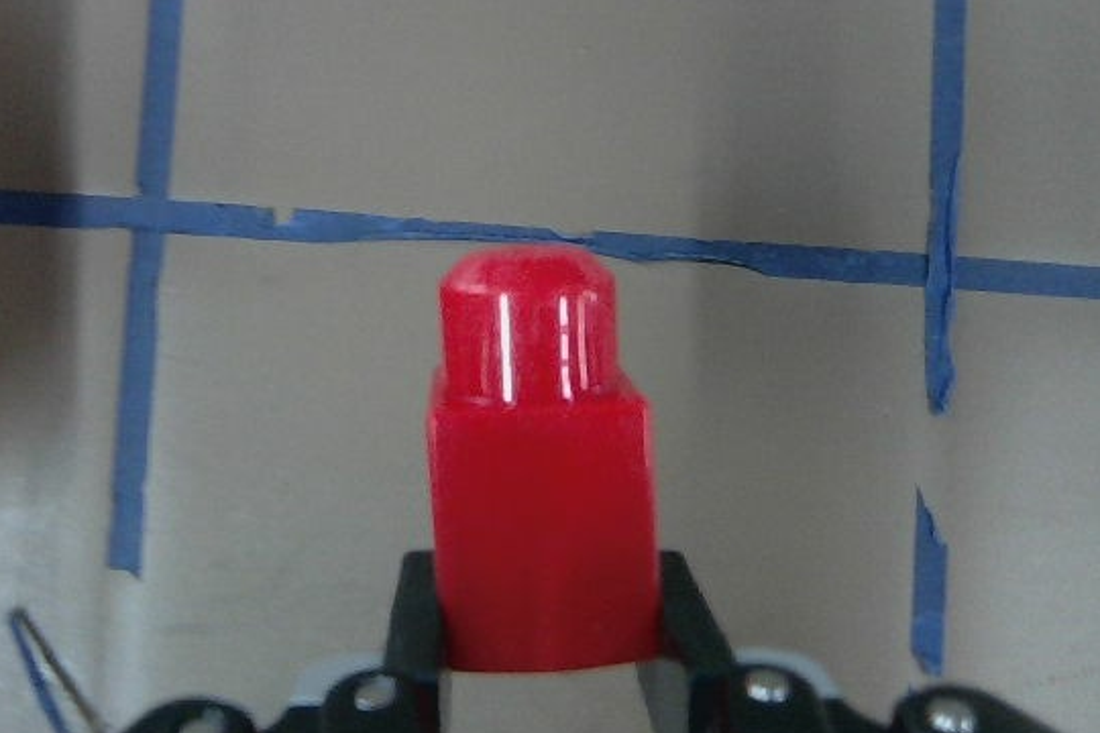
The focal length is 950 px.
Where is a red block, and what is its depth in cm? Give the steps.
Location: (538, 424)
Opposite edges: (528, 248), (552, 669)
Size in pixels = √((552 − 528)² + (669 − 248)²) = 422 px
Real size ≈ 5.8 cm
Distance from the camera = focal length × real size / size in pixels = 950 × 5.8 / 422 = 13.1 cm
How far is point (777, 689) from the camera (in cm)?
11.2
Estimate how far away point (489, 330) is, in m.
0.131
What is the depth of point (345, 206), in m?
0.280
